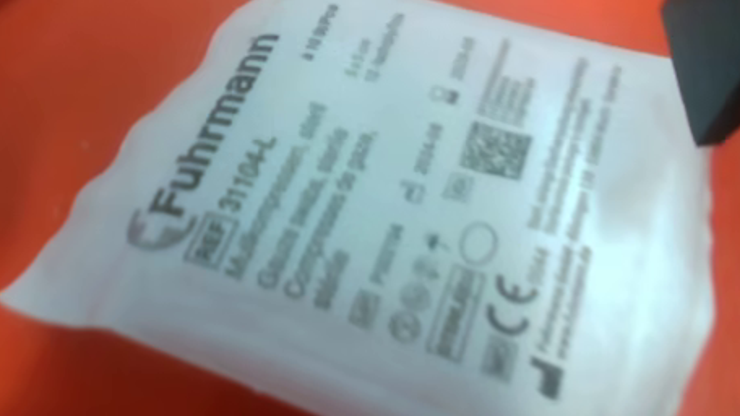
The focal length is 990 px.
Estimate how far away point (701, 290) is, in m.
0.127
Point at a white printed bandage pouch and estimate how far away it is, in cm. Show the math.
Location: (411, 215)
Endpoints: (154, 111), (709, 328)
Apparent size = √((709 − 154)² + (328 − 111)²) = 596 px
Actual size ≈ 8.3 cm
Distance from the camera = focal length × actual size ÷ apparent size = 990 × 8.3 ÷ 596 = 13.8 cm
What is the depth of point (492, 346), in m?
0.118
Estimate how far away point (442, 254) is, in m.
0.125
